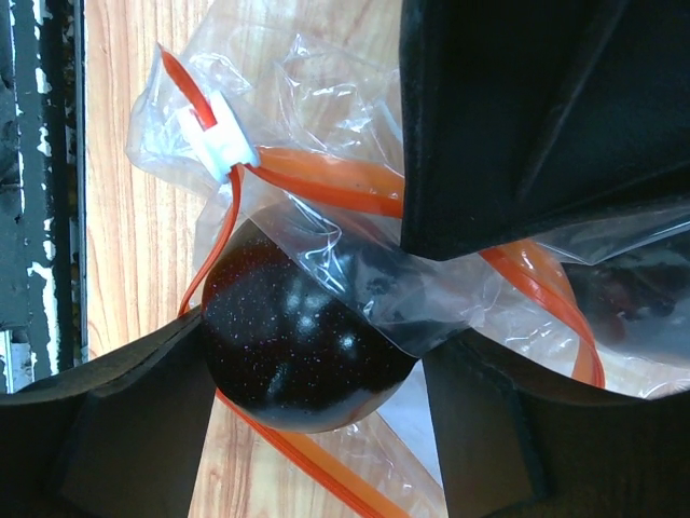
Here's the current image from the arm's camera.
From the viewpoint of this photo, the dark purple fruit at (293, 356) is 10.1 cm away.
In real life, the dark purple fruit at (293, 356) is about 5.7 cm long.
